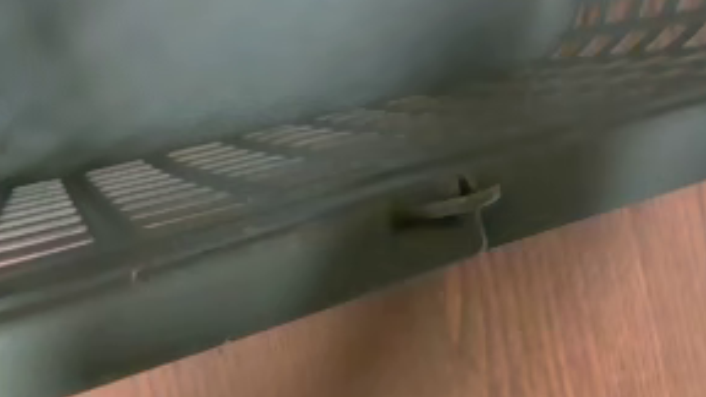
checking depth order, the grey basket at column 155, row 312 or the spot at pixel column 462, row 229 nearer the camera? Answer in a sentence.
The grey basket at column 155, row 312 is in front.
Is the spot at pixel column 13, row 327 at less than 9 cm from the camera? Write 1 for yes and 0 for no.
0
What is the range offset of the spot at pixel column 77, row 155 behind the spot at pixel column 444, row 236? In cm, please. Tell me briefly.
Around 20.6 cm deeper.
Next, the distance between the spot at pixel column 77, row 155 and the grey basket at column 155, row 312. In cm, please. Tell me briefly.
Around 24.9 cm, point to point.
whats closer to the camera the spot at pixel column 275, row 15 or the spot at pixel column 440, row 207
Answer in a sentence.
The spot at pixel column 440, row 207 is the nearer one.
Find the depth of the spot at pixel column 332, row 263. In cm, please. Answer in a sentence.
It's roughly 15.4 cm from the lens.
